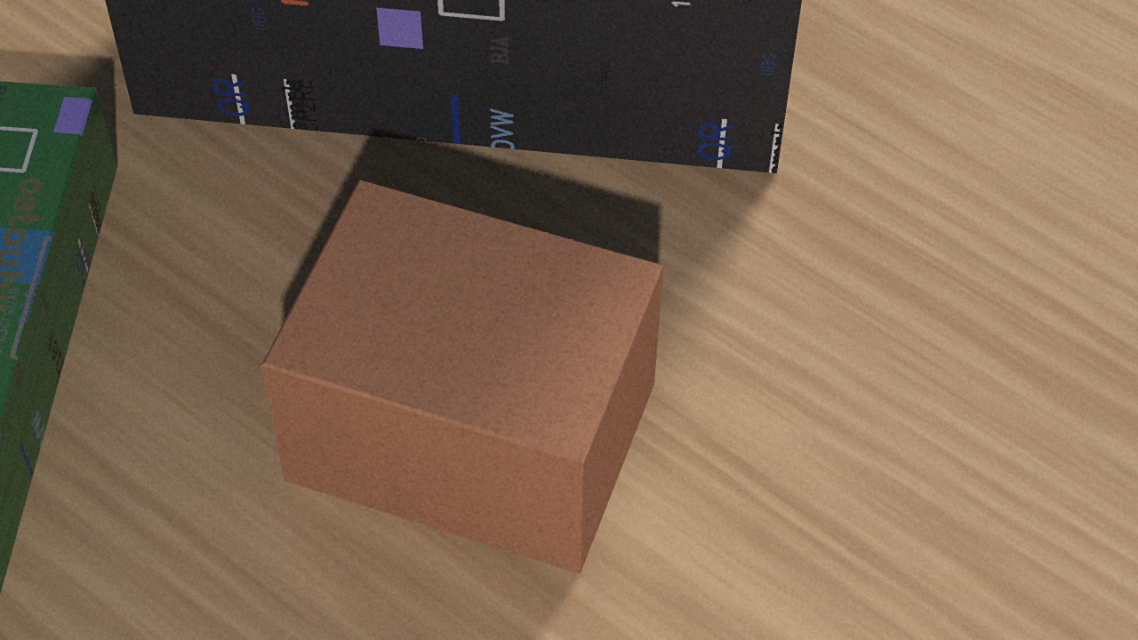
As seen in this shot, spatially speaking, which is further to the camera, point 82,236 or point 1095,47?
point 1095,47

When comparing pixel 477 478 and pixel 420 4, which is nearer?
pixel 477 478

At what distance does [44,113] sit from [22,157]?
1.7 centimetres

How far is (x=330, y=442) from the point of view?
540 mm

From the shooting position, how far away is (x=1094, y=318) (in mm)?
602

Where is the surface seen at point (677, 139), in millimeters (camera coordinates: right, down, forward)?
(33, -55, 624)

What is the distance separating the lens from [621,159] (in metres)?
0.635

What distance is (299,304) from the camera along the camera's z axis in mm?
530

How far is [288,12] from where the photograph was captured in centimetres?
59.7

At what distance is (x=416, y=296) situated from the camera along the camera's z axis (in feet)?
1.746

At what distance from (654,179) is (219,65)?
0.137 metres

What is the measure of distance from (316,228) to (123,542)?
11.7 centimetres

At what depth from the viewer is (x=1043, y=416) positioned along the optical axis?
1.910 ft

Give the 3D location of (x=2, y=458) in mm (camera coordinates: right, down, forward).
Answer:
(-149, 36, 539)

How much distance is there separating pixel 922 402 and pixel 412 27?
183 mm

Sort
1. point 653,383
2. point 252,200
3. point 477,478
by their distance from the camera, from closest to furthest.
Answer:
point 477,478
point 653,383
point 252,200

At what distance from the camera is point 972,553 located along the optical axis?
1.826ft
